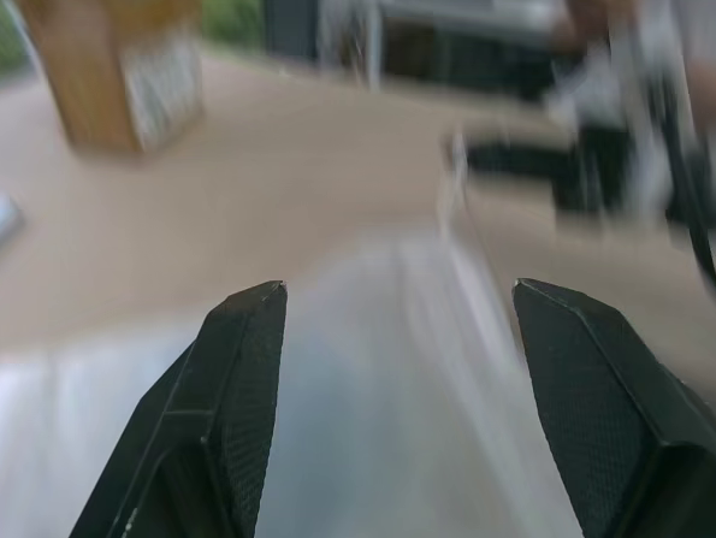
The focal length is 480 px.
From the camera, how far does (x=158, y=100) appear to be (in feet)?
1.29

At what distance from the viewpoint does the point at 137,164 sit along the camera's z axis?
35.2cm

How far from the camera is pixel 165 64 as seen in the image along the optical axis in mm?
394

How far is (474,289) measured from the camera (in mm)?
280

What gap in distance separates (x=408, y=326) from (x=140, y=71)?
290 mm

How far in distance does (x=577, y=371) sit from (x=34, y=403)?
0.22m

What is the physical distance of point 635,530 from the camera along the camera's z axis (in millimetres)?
62

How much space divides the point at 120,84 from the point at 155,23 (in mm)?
58

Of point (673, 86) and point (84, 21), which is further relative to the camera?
point (84, 21)

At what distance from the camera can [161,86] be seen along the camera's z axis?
1.289 ft

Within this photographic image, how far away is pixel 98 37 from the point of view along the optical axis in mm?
343

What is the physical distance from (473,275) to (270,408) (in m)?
0.22

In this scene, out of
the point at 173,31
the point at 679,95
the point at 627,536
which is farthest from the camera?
the point at 173,31

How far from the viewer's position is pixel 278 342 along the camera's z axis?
0.09 metres

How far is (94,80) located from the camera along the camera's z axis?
0.36 metres

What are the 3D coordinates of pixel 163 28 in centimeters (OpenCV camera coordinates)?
(-15.9, -19.7, 38.3)

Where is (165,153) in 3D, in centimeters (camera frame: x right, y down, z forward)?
(-15.0, -9.0, 36.7)

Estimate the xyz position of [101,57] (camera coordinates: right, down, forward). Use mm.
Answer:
(-193, -159, 353)

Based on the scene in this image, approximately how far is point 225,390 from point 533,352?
0.06m

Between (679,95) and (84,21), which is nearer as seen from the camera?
(679,95)

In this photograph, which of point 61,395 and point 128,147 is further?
point 128,147

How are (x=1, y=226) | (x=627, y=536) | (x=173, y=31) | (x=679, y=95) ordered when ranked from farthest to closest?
(x=173, y=31)
(x=1, y=226)
(x=679, y=95)
(x=627, y=536)
